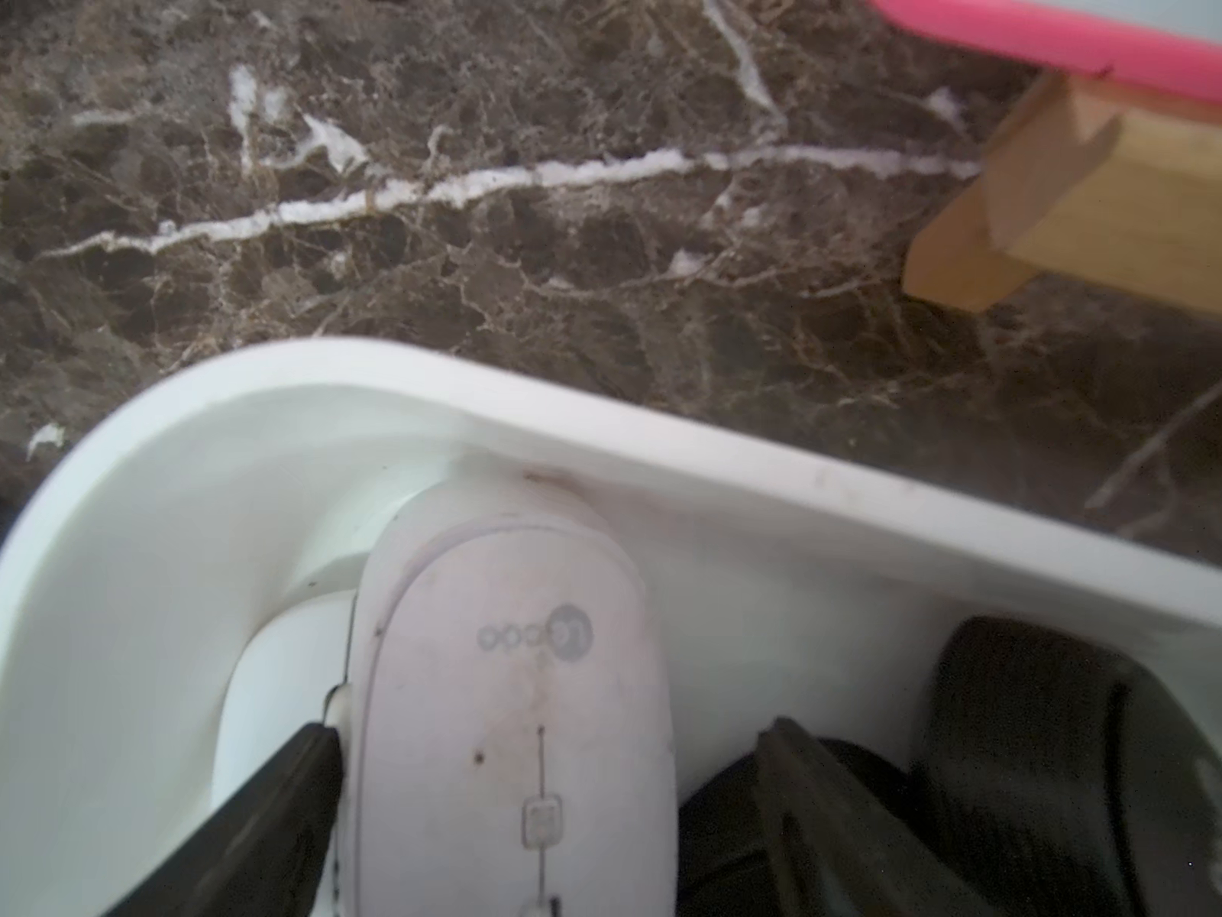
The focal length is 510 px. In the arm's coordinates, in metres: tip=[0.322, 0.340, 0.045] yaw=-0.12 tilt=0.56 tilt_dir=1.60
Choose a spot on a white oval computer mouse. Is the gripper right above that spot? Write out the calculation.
White oval computer mouse: at (511, 675)
Where the gripper would land: (543, 753)
Gap right in the picture ~ -0.003 m
Gap up in the picture ~ 0.019 m
Picture right, in the arm's axes = (cos(yaw), sin(yaw)) = (cos(-0.12), sin(-0.12)) = (0.993, -0.120)
Picture up, in the arm's axes = (-sin(yaw), cos(yaw)) = (0.120, 0.993)
Move = gap right * picture right + gap up * picture up = -0.003 * (0.993, -0.120) + 0.019 * (0.120, 0.993) = (-0.001, 0.019) m
New position = tip + move = (0.322, 0.340) + (-0.001, 0.019) = (0.321, 0.359) m
Distance to move = sqrt((-0.001)**2 + 0.019**2) = 0.019 m
Lined up (within 0.02 m)? 0.019 < 0.02, so yes
